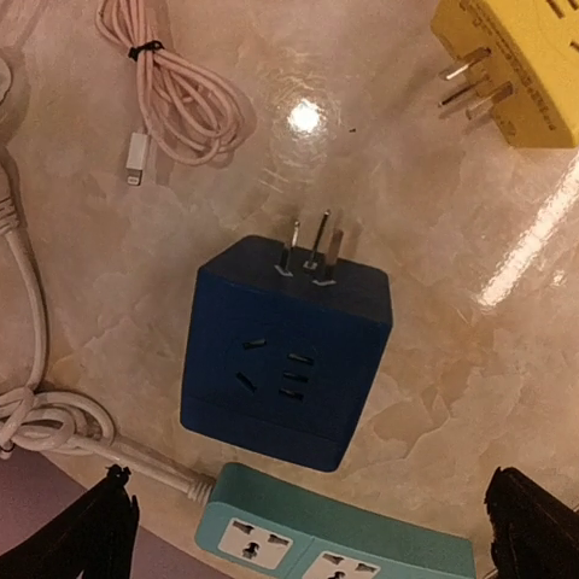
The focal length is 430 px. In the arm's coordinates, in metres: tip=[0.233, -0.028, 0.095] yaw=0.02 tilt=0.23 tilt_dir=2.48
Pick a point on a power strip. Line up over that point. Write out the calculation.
Power strip: pixel (263, 524)
Where the gripper would land: (328, 418)
Offset right in the image ~ -0.035 m
Offset up in the image ~ -0.090 m
Image right, in the arm's axes = (cos(yaw), sin(yaw)) = (cos(0.02), sin(0.02)) = (1.000, 0.020)
Image up, in the arm's axes = (-sin(yaw), cos(yaw)) = (-0.020, 1.000)
Move = offset right * image right + offset up * image up = -0.035 * (1.000, 0.020) + (-0.090) * (-0.020, 1.000) = (-0.033, -0.091) m
Goal = tip + move = (0.233, -0.028) + (-0.033, -0.091) = (0.200, -0.119) m
Length of the move = sqrt((-0.033)**2 + (-0.091)**2) = 0.097 m
Lined up before the move (within 0.02 m)? 0.097 >= 0.02, so no
